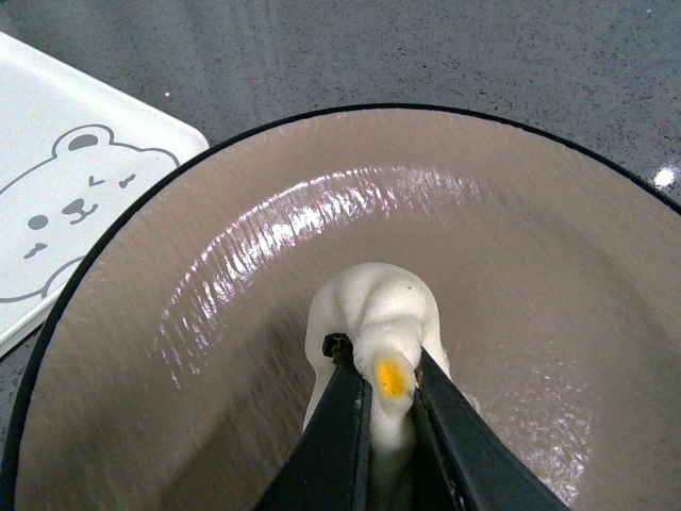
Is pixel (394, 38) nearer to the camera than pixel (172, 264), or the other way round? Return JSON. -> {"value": "pixel (172, 264)"}
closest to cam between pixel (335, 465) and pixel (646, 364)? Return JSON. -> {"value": "pixel (335, 465)"}
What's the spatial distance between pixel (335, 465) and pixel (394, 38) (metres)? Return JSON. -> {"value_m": 0.325}
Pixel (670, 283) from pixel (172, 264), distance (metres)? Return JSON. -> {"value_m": 0.168}
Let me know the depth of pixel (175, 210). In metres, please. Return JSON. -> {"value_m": 0.156}
